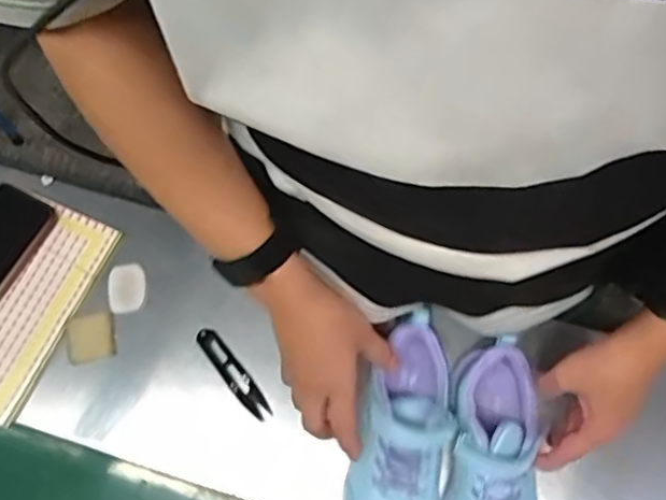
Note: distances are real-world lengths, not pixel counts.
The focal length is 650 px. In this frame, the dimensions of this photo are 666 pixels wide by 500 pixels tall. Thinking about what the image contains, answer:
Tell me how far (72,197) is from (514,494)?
0.533 m

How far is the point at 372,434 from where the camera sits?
519 millimetres

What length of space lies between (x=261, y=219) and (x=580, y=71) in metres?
0.297

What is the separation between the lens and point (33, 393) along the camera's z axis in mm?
634

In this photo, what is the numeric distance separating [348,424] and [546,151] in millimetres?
317

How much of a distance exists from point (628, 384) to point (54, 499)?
2.049ft

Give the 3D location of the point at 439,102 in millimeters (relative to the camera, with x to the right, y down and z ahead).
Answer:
(42, -56, 248)

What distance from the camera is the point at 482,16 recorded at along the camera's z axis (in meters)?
0.216

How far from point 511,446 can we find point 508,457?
10 mm

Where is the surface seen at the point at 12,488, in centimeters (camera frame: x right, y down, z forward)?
(-34.7, 26.1, 71.3)

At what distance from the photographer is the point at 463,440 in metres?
0.502

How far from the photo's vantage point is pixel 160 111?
418mm

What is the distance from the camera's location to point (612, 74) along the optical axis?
22.5 centimetres

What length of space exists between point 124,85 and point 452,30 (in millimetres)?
239

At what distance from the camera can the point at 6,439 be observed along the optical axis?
0.717m

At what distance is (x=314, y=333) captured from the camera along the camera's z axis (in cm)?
46.6

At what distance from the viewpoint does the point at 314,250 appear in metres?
0.483

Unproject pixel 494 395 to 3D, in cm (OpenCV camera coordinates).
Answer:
(14.5, 13.0, 56.4)
